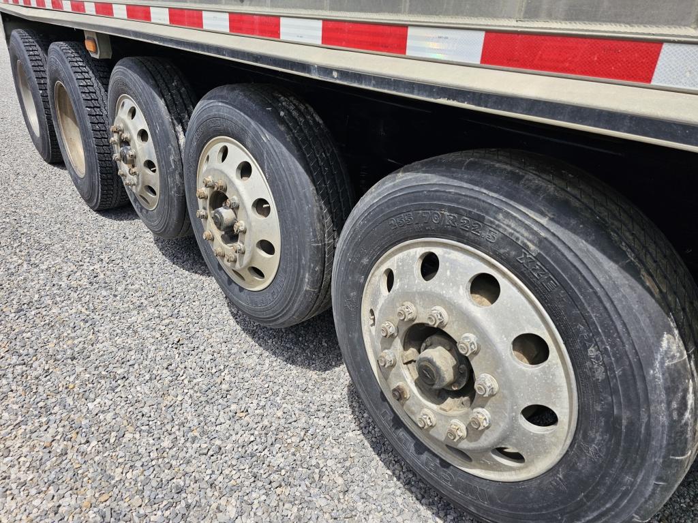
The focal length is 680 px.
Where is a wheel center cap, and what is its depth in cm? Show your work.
Location: (437, 367)
Edge pixels: (424, 351), (450, 383)
Size in pixels = sqrt((450 - 424)^2 + (383 - 351)^2) = 41 px
Actual size ≈ 9.5 cm
Distance = focal length * actual size / size in pixels = 680 * 9.5 / 41 = 157.6 cm
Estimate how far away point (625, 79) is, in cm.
111.0
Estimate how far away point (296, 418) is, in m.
2.033
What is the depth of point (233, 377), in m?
2.195
